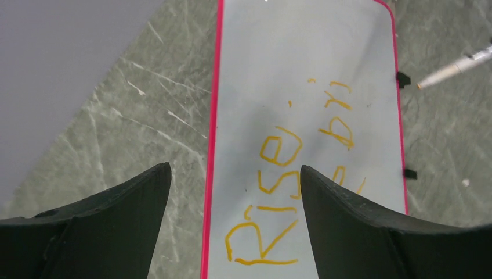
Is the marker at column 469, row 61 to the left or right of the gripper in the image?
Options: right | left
right
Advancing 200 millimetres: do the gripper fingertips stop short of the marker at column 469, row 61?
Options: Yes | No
No
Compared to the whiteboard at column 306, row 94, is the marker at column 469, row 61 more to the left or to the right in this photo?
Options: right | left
right
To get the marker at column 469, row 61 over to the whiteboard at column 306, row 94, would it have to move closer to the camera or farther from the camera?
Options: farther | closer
farther
